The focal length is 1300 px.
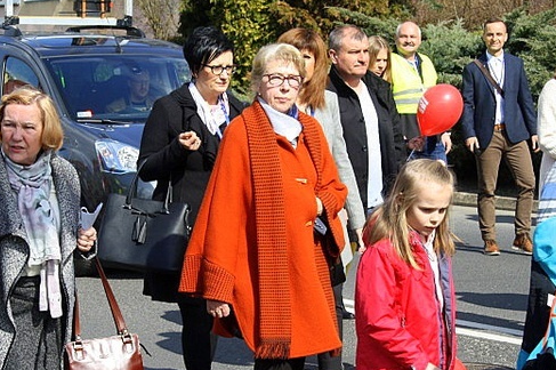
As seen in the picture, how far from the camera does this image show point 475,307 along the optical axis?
967cm

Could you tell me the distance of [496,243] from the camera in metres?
12.5

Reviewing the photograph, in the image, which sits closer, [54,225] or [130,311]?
[54,225]

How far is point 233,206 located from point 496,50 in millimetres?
7433

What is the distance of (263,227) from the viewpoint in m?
5.11

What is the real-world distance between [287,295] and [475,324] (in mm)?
4182

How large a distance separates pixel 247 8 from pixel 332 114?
763 inches

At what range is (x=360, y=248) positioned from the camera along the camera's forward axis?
22.0ft

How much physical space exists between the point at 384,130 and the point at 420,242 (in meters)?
2.84

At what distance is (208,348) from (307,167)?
1.30 meters

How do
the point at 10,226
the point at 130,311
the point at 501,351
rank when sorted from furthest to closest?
the point at 130,311, the point at 501,351, the point at 10,226

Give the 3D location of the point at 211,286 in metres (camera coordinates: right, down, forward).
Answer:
(-0.26, 0.40, 5.09)

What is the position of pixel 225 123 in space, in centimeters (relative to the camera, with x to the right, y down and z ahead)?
(-26, -30, 639)

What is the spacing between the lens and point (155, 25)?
118 ft

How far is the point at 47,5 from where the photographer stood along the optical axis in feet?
157

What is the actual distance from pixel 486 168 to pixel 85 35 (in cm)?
412

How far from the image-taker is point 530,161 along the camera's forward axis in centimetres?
1244

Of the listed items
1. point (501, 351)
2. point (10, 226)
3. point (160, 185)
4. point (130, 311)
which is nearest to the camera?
point (10, 226)

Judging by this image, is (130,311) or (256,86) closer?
(256,86)

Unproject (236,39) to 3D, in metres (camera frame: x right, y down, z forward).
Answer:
(-0.83, -2.93, 26.16)

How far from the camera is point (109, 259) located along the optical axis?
598 cm

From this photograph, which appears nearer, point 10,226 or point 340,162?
point 10,226

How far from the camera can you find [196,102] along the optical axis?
6355mm
